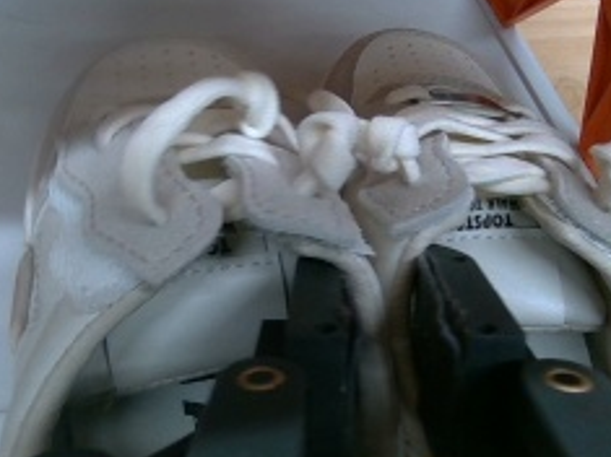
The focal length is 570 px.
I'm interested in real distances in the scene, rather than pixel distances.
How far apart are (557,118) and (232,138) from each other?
162 mm

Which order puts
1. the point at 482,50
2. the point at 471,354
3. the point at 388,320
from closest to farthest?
the point at 471,354 < the point at 388,320 < the point at 482,50

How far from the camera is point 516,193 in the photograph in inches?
4.36

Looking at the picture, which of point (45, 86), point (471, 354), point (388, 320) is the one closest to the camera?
point (471, 354)

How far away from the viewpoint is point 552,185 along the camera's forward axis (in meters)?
0.107

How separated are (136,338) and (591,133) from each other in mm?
176

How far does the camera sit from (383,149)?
100 millimetres

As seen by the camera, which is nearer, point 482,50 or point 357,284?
point 357,284

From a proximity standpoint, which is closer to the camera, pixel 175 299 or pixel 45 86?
pixel 175 299

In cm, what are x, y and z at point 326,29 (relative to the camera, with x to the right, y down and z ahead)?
(0.9, -8.0, 23.3)

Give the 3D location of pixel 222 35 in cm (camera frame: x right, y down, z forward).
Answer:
(-3.2, -7.5, 22.4)

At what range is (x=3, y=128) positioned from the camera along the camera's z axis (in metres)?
0.186

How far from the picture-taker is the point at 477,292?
84 mm

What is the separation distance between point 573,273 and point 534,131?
3.1 cm

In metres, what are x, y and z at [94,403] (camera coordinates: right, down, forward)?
(-0.035, 0.029, 0.092)

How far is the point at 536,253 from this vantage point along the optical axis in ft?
0.365

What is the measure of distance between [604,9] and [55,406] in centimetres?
19.9

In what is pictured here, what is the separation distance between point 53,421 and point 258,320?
34mm

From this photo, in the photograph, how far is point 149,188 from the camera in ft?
0.285

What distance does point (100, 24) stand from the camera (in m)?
0.220

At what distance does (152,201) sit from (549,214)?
72mm

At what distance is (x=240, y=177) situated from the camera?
9.6 cm
